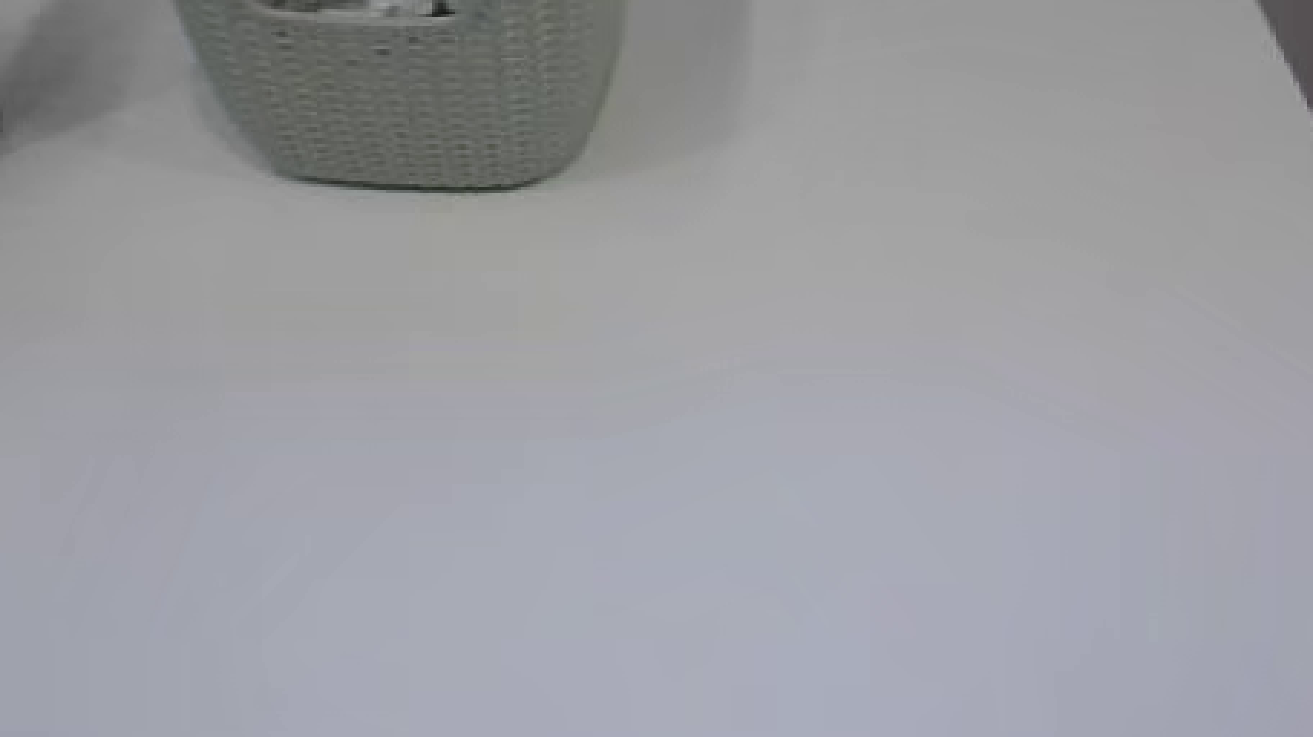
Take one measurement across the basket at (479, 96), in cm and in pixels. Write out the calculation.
Real size ~ 14.6 cm
Edges: (194, 46), (617, 46)
Size in pixels = 617 - 194 = 423 px
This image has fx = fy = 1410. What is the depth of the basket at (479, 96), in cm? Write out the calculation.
Distance from the camera = focal length * real size / size in pixels = 1410 * 14.6 / 423 = 48.7 cm
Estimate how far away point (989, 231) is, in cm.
52.7
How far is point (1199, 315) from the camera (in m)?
0.500
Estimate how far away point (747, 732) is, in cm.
38.7
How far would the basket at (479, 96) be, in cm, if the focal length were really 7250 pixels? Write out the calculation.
Distance from the camera = focal length * real size / size in pixels = 7250 * 14.6 / 423 = 250.2 cm
